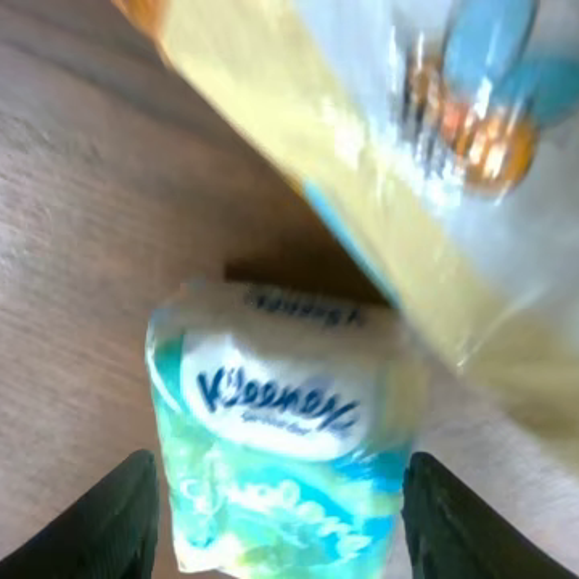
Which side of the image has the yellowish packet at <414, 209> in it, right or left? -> right
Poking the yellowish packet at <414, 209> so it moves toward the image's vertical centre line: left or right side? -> right
